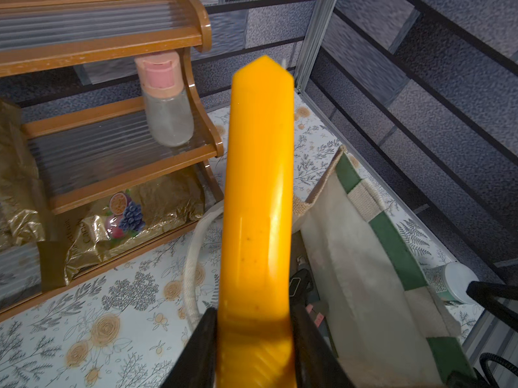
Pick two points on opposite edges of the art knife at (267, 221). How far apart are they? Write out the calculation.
Physical size: about 2.6 cm
Endpoints: (223, 221), (291, 221)
Apparent size = 291 - 223 = 68 px
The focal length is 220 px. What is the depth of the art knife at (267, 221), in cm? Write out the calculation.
Distance = focal length * physical size / apparent size = 220 * 2.6 / 68 = 8.4 cm
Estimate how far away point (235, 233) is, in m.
0.080
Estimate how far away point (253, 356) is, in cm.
7.4
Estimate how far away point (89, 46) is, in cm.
19.3
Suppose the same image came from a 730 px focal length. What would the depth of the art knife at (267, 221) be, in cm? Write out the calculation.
Distance = focal length * physical size / apparent size = 730 * 2.6 / 68 = 27.9 cm
